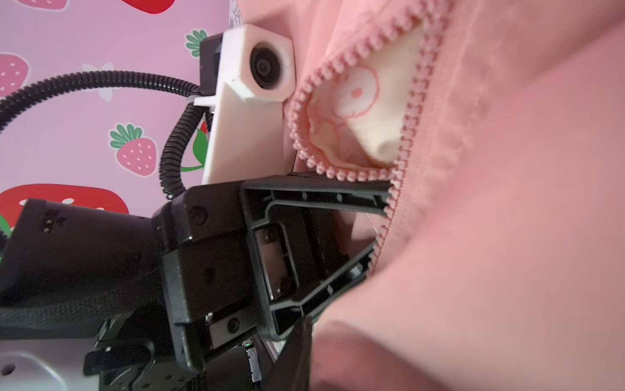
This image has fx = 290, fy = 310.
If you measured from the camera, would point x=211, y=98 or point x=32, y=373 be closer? point x=211, y=98
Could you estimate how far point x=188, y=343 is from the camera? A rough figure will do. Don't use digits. twelve centimetres
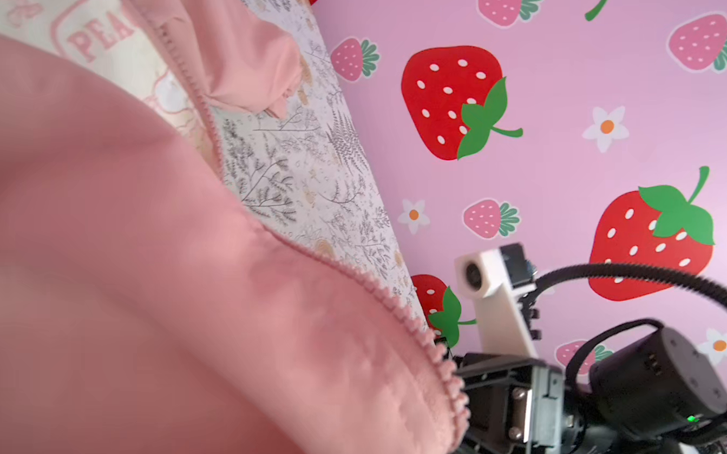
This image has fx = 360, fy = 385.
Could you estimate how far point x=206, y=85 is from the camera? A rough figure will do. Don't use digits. thirty-two centimetres
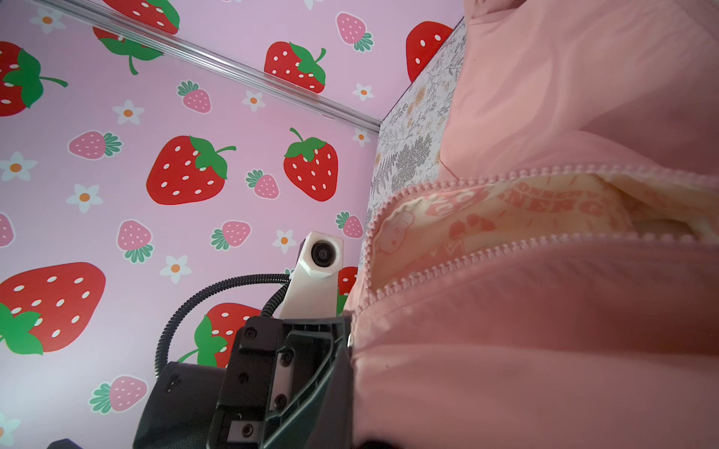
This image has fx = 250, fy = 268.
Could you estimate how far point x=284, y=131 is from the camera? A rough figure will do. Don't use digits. seventy-five centimetres
